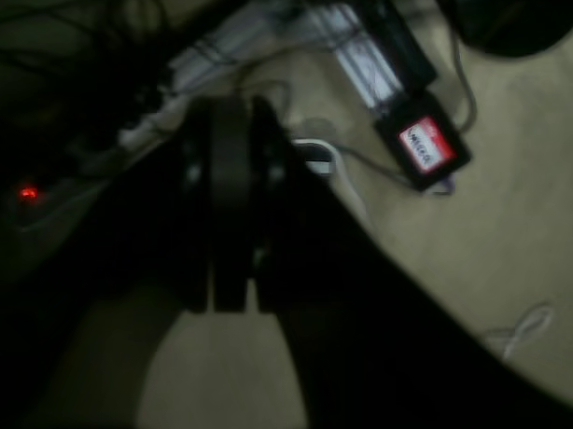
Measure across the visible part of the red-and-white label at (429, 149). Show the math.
True size ≈ 7.2 cm
Edge pixels: (413, 125), (440, 165)
Size in the image = √((440 − 413)² + (165 − 125)²) = 48 px
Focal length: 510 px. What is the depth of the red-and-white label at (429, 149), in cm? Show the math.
Depth = focal length × true size ÷ size in the image = 510 × 7.2 ÷ 48 = 76.5 cm
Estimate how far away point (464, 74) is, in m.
0.805
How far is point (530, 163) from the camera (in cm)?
84.1
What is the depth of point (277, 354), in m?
0.885
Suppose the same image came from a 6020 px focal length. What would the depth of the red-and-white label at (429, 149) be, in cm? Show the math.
Depth = focal length × true size ÷ size in the image = 6020 × 7.2 ÷ 48 = 903.0 cm
